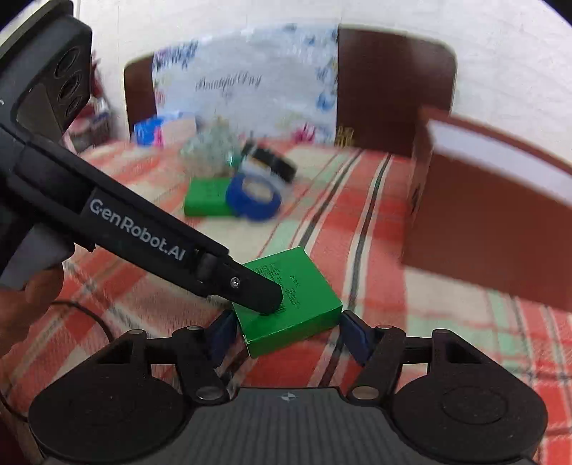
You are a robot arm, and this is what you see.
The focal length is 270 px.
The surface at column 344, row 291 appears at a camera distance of 0.19 m.
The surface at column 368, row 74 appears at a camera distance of 0.38 m.
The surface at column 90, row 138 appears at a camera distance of 0.62 m.
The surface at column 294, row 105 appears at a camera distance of 0.46 m.
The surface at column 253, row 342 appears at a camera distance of 0.13 m.
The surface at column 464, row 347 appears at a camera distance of 0.07 m.
